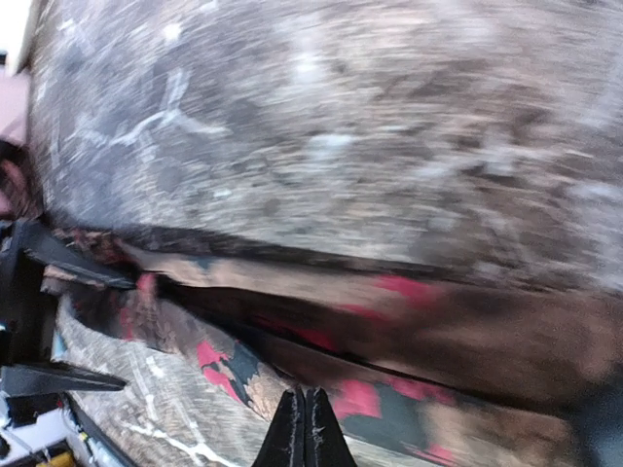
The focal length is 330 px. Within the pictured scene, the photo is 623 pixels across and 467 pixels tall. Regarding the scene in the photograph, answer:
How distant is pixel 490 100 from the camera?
8.1cm

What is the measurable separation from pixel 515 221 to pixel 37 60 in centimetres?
57.8

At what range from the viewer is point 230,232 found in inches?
5.70

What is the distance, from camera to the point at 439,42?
0.282 feet

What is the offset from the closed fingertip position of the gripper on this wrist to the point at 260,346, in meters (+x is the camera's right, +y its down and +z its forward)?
(-0.019, -0.003, 0.046)

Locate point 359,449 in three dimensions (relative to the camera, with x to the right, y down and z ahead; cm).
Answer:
(2.5, 9.3, 12.3)

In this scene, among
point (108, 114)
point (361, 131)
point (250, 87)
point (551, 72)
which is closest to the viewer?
point (551, 72)

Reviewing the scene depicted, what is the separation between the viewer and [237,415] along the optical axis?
164 millimetres

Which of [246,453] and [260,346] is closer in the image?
[260,346]

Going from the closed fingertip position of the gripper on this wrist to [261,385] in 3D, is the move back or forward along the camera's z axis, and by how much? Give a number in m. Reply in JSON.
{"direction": "forward", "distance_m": 0.038}

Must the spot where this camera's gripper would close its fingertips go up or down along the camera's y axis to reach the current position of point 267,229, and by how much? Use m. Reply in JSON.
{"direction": "up", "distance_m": 0.054}

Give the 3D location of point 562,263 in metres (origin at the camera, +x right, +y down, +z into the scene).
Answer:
(0.075, 0.008, 0.076)

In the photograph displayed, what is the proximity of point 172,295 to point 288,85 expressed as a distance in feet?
0.405

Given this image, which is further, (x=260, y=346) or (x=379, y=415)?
(x=260, y=346)

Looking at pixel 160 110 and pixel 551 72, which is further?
pixel 160 110

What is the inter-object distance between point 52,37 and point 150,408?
448 mm

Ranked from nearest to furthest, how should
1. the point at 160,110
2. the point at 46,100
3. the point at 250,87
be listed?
the point at 250,87
the point at 160,110
the point at 46,100

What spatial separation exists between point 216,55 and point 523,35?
4.96 inches

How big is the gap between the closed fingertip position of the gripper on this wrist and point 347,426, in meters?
0.042

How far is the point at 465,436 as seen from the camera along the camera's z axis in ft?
0.306

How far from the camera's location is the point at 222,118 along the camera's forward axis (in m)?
0.139

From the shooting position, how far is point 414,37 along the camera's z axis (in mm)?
90

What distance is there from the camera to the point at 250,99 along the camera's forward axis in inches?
5.07

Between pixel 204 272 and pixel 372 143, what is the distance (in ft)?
0.312

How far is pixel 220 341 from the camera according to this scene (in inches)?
5.65

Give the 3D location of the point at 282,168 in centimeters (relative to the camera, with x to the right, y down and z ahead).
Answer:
(-0.7, -2.5, 12.5)

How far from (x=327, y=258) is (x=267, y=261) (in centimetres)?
2.8
